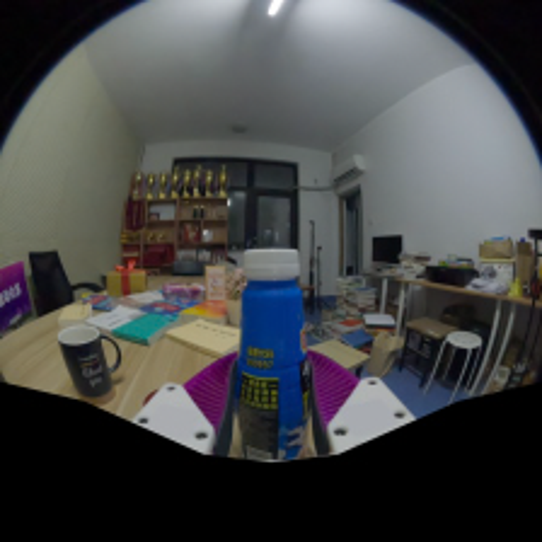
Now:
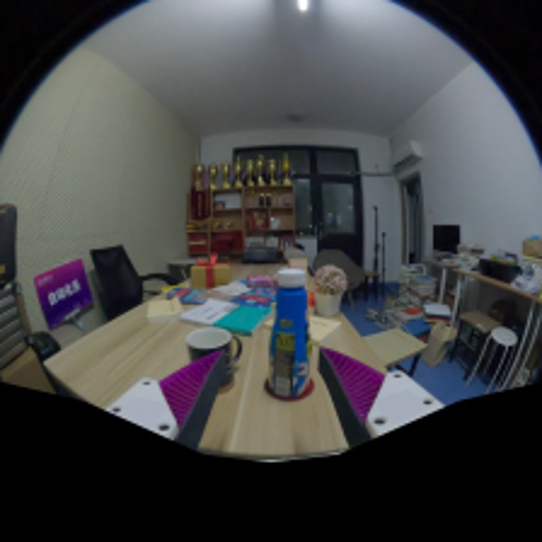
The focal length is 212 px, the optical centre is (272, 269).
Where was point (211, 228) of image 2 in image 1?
[144, 240]
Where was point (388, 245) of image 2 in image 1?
[324, 259]
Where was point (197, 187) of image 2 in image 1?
[134, 196]
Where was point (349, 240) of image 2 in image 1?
hidden
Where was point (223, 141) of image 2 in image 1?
[164, 150]
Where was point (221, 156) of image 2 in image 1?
[161, 165]
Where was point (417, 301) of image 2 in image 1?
[356, 312]
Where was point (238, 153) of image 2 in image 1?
[177, 163]
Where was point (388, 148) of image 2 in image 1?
[330, 163]
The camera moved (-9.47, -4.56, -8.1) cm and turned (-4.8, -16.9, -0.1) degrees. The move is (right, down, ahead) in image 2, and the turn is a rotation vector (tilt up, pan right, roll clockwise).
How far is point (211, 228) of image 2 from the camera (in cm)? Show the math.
In image 1: (144, 240)
Lens distortion: too large to triangulate
Estimated depth ≈ 349.5 cm
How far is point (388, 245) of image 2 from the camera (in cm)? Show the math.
In image 1: (324, 259)
Lens distortion: too large to triangulate
Estimated depth ≈ 354.8 cm
